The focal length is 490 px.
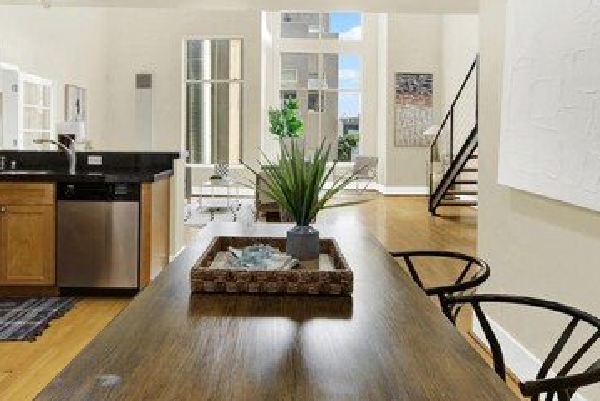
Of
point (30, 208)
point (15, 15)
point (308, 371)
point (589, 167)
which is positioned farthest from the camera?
point (15, 15)

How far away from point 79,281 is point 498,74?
3309 mm

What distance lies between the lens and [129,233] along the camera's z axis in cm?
373

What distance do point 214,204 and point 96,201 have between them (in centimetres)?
461

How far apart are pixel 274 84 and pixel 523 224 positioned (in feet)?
27.9

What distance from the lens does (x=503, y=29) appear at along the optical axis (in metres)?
2.76

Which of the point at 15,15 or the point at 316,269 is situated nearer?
the point at 316,269

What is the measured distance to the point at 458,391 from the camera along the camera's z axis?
3.00 feet

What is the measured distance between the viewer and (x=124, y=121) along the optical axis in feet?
31.3

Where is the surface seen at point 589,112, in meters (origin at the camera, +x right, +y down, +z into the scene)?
(1.15, -0.36, 1.92)

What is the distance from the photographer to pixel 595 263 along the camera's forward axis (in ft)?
6.65

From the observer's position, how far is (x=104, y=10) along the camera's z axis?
886 centimetres

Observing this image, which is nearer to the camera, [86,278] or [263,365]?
[263,365]

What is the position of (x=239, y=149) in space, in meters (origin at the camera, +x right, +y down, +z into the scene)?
(-1.22, -1.06, 9.70)

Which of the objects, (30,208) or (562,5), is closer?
(562,5)

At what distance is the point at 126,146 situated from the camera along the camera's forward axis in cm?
967

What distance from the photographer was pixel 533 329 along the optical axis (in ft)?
8.45

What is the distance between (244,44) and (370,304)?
879 cm

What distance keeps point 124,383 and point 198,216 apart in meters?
6.70

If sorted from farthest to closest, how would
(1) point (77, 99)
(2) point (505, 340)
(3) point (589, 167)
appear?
(1) point (77, 99)
(2) point (505, 340)
(3) point (589, 167)

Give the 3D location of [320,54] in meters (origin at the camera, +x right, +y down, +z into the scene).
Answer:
(0.44, -3.29, 10.52)

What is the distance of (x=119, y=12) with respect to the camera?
915 cm

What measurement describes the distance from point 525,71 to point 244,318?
1.98 meters
